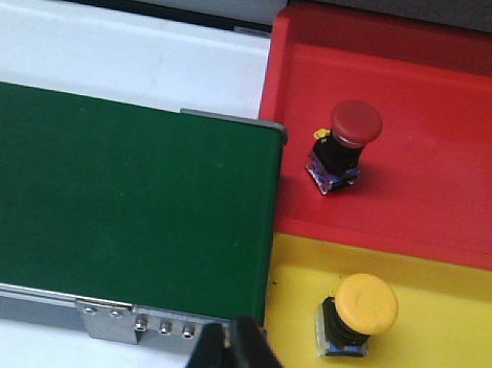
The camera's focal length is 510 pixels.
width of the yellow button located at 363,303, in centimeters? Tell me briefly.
roughly 3.6 cm
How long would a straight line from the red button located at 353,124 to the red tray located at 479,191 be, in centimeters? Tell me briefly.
Close to 15.3 cm.
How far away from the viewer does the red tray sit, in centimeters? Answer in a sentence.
It's about 44.4 cm away.
